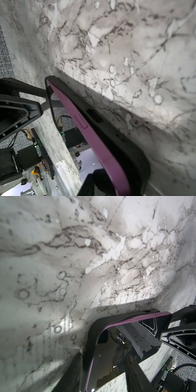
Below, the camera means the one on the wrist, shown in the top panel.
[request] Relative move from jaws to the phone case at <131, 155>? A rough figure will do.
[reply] Right 0.01m / up 0.03m / back 0.00m
